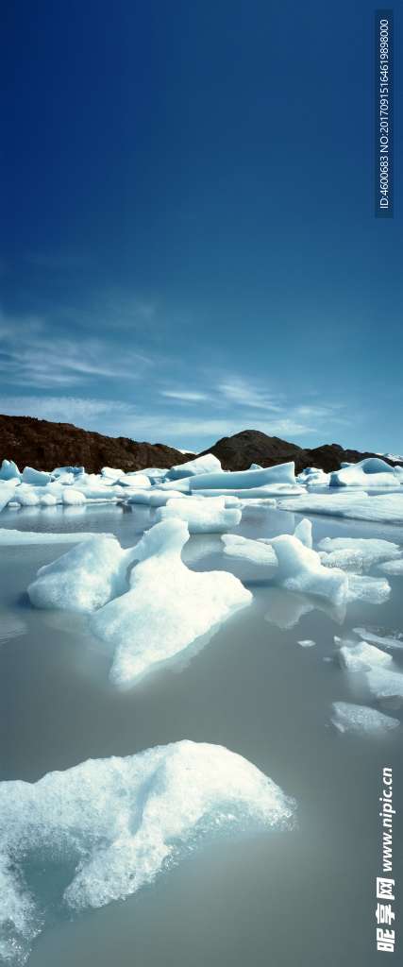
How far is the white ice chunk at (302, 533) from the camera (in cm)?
326.4
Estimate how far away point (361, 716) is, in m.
1.273
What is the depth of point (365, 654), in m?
1.656
